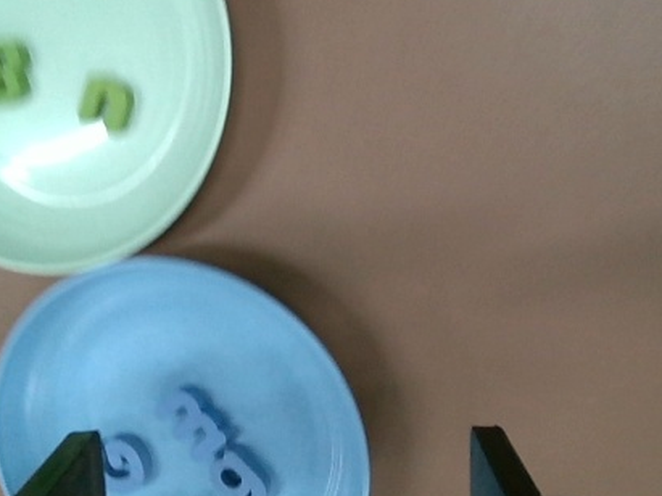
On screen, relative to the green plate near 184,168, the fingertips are lower.
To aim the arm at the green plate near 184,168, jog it 5.5 cm to the left and 6.4 cm up.
